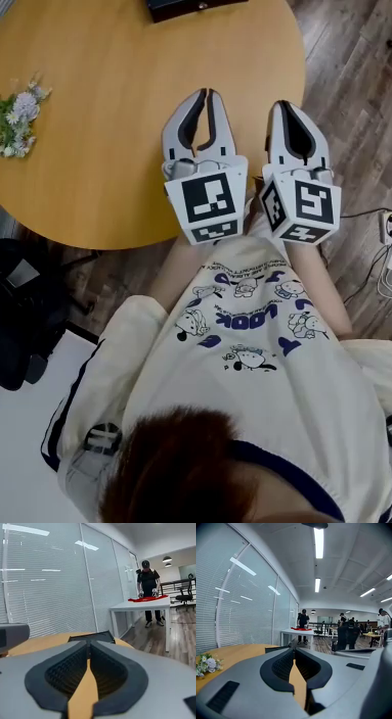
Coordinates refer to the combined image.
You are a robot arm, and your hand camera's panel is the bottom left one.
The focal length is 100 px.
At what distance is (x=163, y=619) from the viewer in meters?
2.491

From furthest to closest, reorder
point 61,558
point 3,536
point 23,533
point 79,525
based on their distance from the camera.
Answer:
point 79,525 → point 61,558 → point 23,533 → point 3,536

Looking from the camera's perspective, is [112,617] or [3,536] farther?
[112,617]

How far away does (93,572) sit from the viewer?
142.2 centimetres

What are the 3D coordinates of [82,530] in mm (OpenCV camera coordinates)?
(-236, -1452, 1153)

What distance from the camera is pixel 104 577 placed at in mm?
1660

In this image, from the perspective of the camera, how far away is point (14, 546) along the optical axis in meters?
0.562

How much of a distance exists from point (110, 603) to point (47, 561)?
50.52 inches

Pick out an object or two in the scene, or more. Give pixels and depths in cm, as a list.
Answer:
- box (96, 636): 56.6 cm

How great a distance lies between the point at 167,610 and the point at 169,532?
372.0 cm

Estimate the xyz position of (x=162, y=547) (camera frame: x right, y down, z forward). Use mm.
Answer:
(2648, -2629, 2796)

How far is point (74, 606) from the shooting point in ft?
3.981

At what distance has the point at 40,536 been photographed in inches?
28.33

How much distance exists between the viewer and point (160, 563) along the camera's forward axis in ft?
13.657

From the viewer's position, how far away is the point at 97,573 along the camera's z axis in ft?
4.956

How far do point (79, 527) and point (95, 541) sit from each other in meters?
0.403

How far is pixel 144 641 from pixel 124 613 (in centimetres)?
77.5
